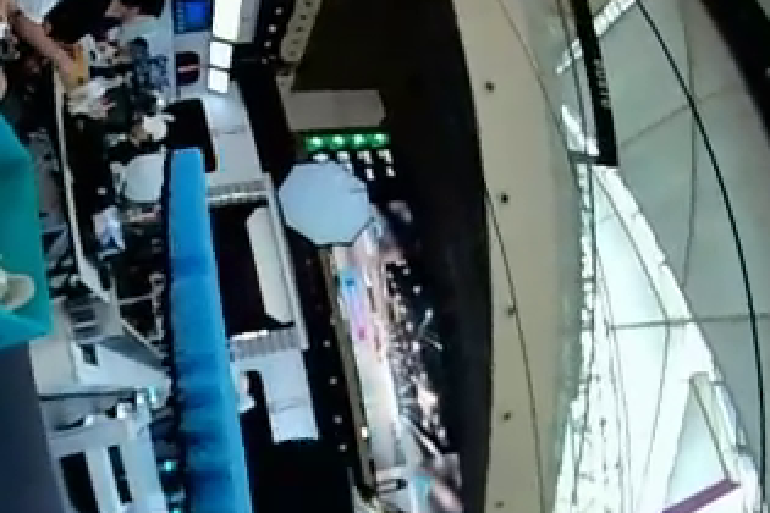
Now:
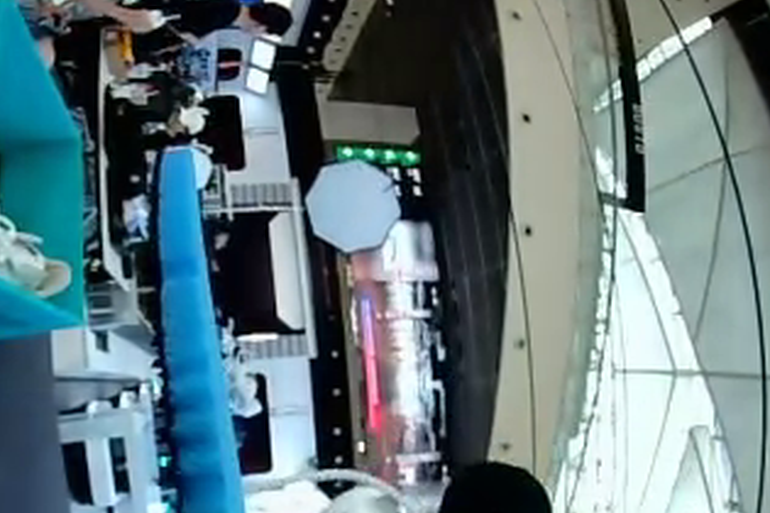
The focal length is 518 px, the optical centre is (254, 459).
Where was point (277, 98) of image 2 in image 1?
[240, 96]
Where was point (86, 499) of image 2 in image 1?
[93, 512]
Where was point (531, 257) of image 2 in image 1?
[510, 225]
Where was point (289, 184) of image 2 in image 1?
[262, 180]
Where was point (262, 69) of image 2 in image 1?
[222, 69]
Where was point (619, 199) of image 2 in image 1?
[592, 156]
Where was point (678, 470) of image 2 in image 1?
[682, 419]
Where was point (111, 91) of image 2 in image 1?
[68, 109]
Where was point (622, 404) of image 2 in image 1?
[618, 360]
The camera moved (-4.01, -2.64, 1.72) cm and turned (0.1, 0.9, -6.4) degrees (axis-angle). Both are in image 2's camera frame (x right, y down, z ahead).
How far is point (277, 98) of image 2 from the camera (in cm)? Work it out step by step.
Same point in image 1: (240, 96)
Lens distortion: too large to triangulate
Depth by eye ≈ 631.4 cm
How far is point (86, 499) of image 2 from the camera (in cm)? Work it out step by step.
Same point in image 1: (93, 512)
Lens distortion: small
Without the rotation = (93, 512) rotated by (-0.1, -0.9, 6.4) degrees = (79, 494)
Parallax in x = 79 − 86 = -7 px, too small to triangulate
Depth by eye ≈ 353.7 cm
